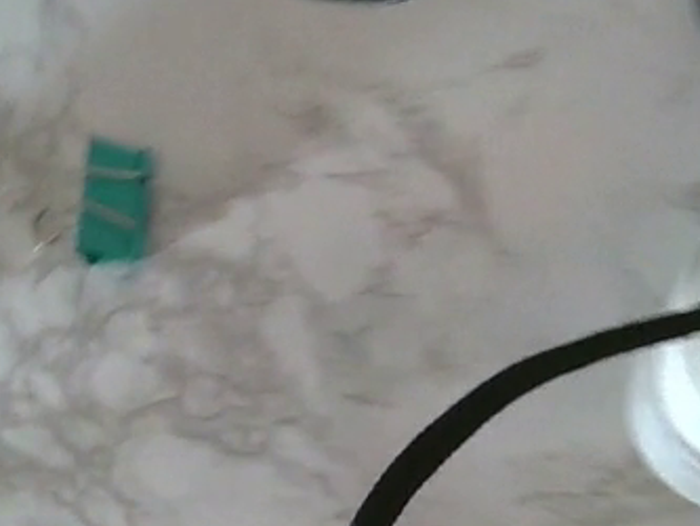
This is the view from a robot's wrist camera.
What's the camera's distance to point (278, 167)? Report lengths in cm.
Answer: 34 centimetres from the camera.
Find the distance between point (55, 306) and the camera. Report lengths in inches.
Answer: It's 14 inches away.
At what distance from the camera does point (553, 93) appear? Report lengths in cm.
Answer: Approximately 31 centimetres.
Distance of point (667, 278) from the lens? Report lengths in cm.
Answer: 27 centimetres, roughly.
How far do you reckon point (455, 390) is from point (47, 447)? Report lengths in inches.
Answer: I'd say 6 inches.
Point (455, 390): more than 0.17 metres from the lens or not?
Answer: yes
